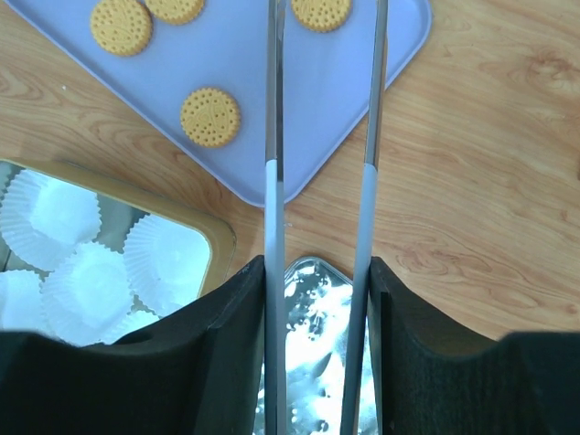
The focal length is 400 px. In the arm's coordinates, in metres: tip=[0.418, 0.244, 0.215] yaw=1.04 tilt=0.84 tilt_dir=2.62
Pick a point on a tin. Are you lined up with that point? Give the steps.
Tin: at (225, 243)
Going straight down, the gripper lands at: (331, 230)
Gap right in the image: about -0.083 m
Gap up in the image: about -0.009 m
Image right, in the arm's axes = (cos(yaw), sin(yaw)) = (cos(1.04), sin(1.04)) = (0.506, 0.862)
Image up, in the arm's axes = (-sin(yaw), cos(yaw)) = (-0.862, 0.506)
Move = gap right * image right + gap up * image up = -0.083 * (0.506, 0.862) + (-0.009) * (-0.862, 0.506) = (-0.034, -0.076) m
New position = tip + move = (0.418, 0.244) + (-0.034, -0.076) = (0.384, 0.168) m
Length of the move = sqrt((-0.034)^2 + (-0.076)^2) = 0.083 m
Lined up (within 0.02 m)? 0.083 >= 0.02, so no
